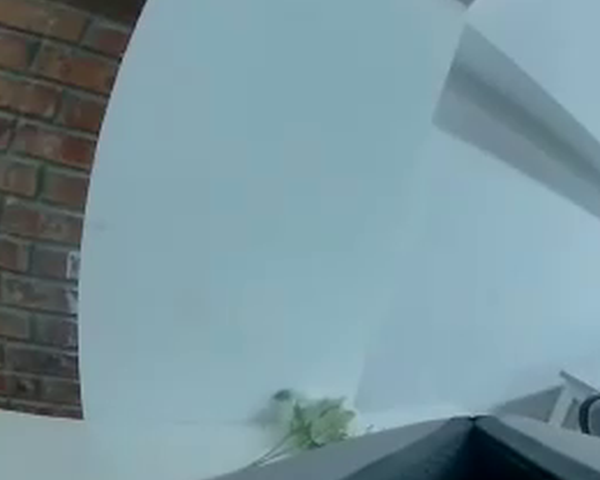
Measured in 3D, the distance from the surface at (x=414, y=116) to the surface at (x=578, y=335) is 1328 millimetres.
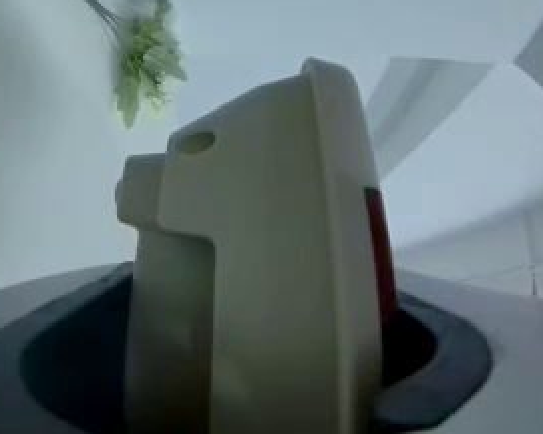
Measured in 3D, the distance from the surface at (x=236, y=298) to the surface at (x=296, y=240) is 21 millimetres.
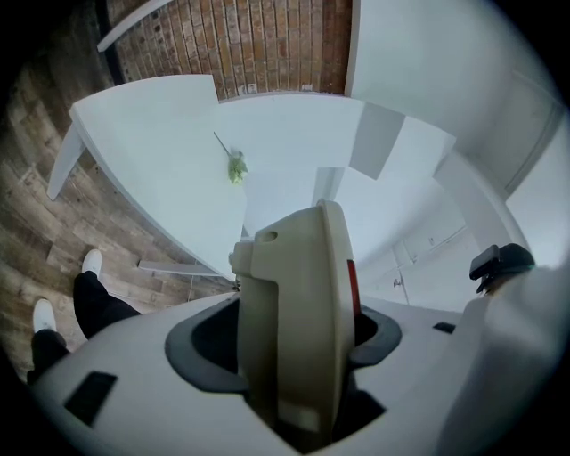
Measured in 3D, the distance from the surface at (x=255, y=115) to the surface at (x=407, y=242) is 2766 millimetres.
